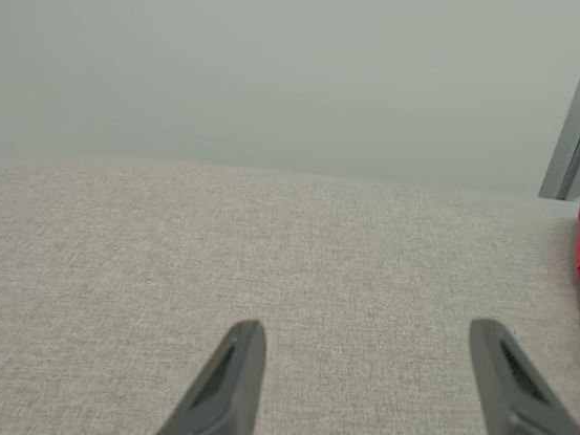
Is it the surface at 549,222 or the surface at 30,239 that's closer to the camera?

the surface at 30,239

How far into the scene is the surface at 67,8, counting from the camera? A rough figure will do.

63 cm

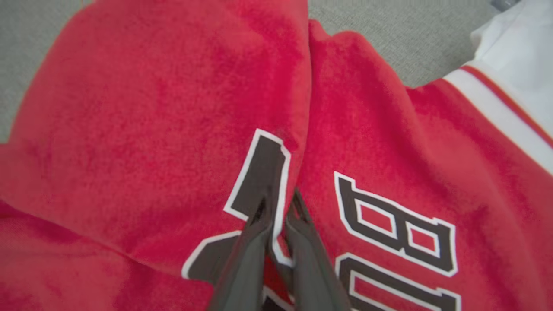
How far into the scene is the surface at 448,39, counting from the camera? A rough figure will do.

17 cm

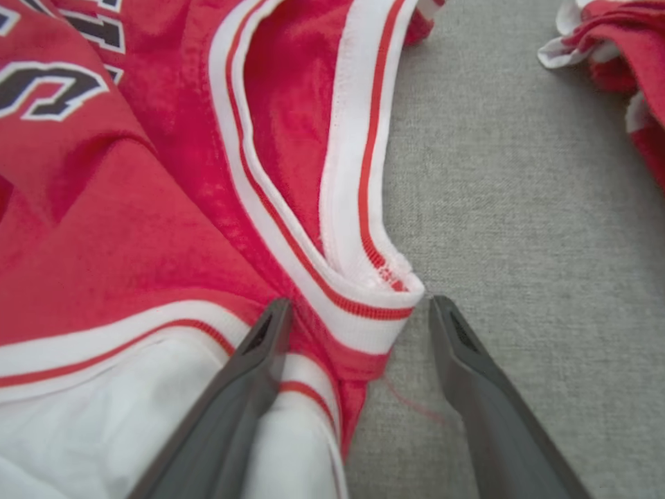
How far into the scene is the surface at 42,202, counting from the camera? A rough figure will do.

11 cm

